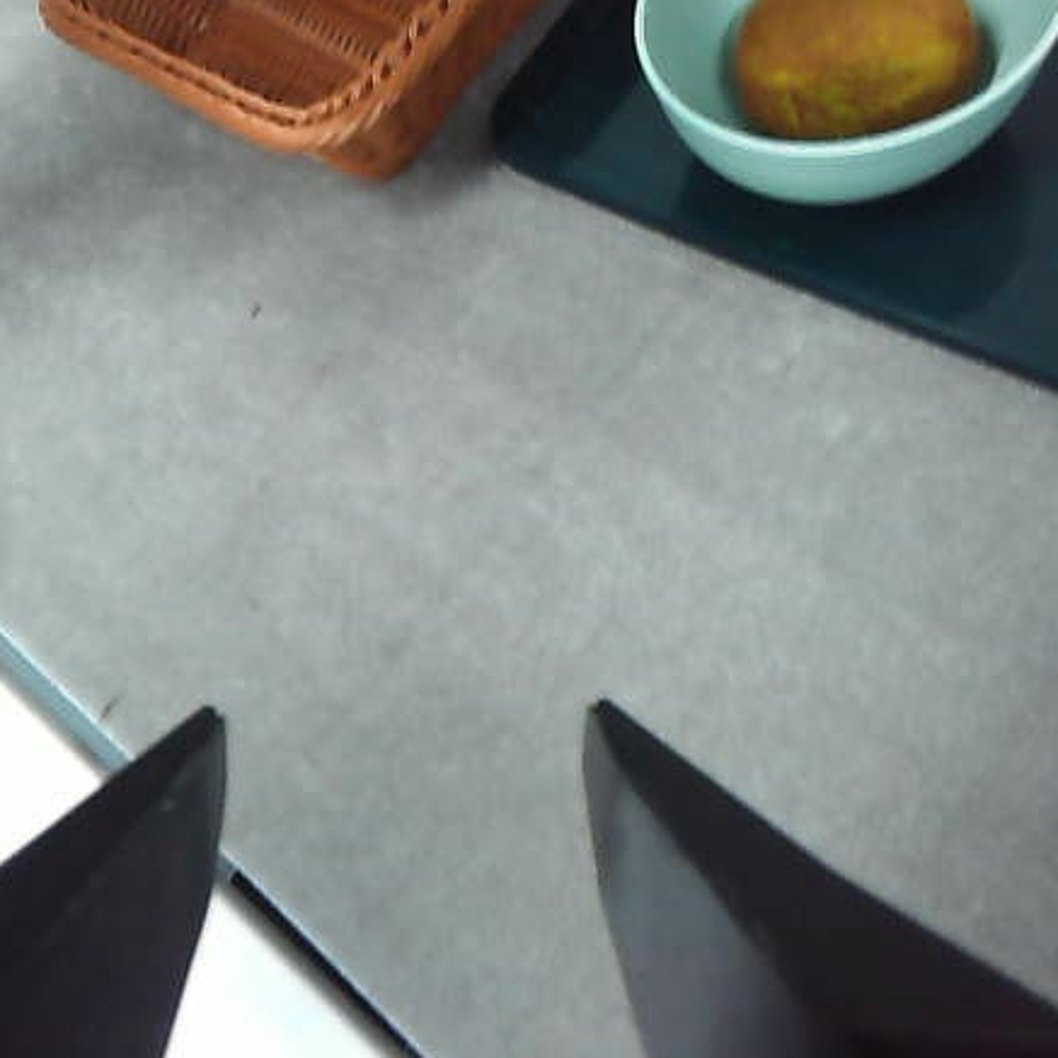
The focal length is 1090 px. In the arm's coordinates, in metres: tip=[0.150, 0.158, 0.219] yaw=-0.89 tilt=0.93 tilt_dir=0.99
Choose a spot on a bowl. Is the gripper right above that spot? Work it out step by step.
Bowl: pixel (865, 165)
Where the gripper would land: (683, 935)
Error right in the picture ≈ 0.081 m
Error up in the picture ≈ 0.191 m
Picture right, in the arm's axes = (cos(yaw), sin(yaw)) = (cos(-0.89), sin(-0.89)) = (0.629, -0.777)
Picture up, in the arm's axes = (-sin(yaw), cos(yaw)) = (0.777, 0.629)
Move = error right × picture right + error up × picture up = 0.081 × (0.629, -0.777) + 0.191 × (0.777, 0.629) = (0.199, 0.057) m
Goal = tip + move = (0.150, 0.158) + (0.199, 0.057) = (0.349, 0.215) m
Length of the move = √(0.199² + 0.057²) = 0.207 m
Lined up (within 0.02 m)? 0.207 ≥ 0.02, so no
